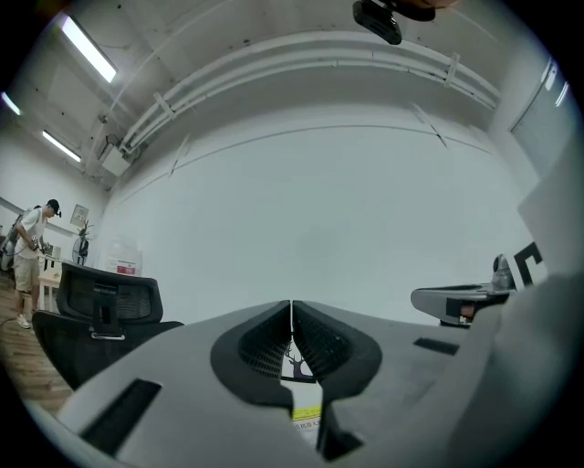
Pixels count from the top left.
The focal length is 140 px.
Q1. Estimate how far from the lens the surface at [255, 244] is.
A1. 67.6 centimetres

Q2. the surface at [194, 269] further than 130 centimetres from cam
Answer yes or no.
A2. no

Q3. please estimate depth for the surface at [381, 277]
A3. 50.9 centimetres

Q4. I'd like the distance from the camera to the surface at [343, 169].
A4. 70.9 centimetres

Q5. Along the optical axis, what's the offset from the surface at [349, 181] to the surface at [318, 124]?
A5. 19.9 centimetres

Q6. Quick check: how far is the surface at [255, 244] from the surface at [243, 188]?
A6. 38.4 centimetres

